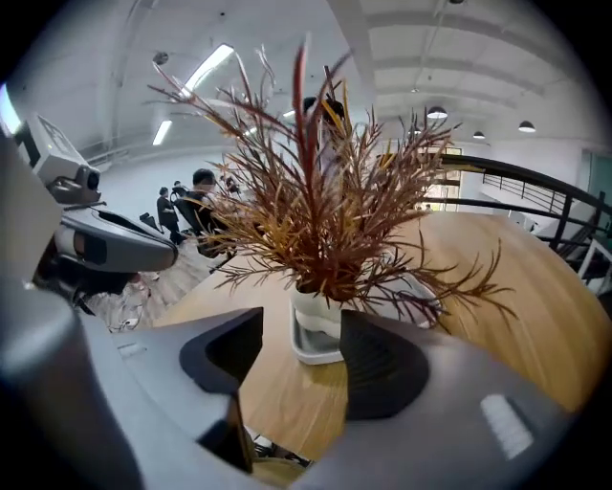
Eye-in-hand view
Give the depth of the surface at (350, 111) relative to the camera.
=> Approx. 150.0in.
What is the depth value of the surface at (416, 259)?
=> Approx. 11.7in.
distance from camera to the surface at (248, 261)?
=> Approx. 17.9in.
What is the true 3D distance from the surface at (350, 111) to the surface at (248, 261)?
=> Approx. 229.5in.
